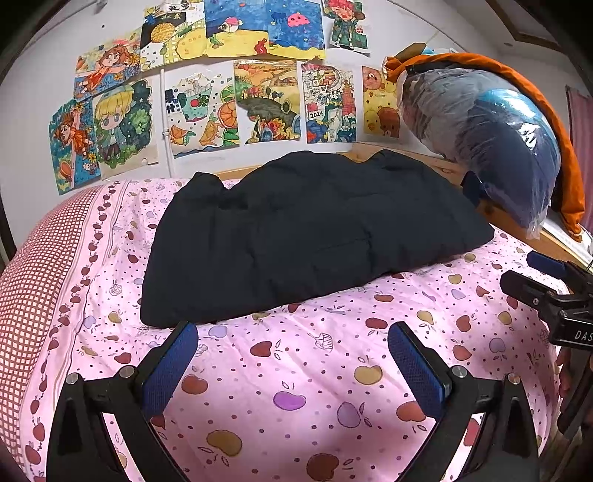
- Estimate how far from the lens the folded black garment at column 308, row 237 is. (Unit: cm) No need to be exact. Leave out the unit.
= 23
- Which one is closer to the lens, the spot at pixel column 288, row 215 or the spot at pixel column 159, row 384, in this image?
= spot at pixel column 159, row 384
- Range to the spot at pixel column 194, row 306 (cm)? No need to be exact. Leave out the unit.
= 21
- Can you tell how far the spot at pixel column 397, row 239 is from the camera (cm)? No need to be exact. Leave out the unit.
= 24
- What's the distance to the spot at pixel column 391, row 429 from the camera position (cm)? No need to be exact. Leave out the unit.
= 10
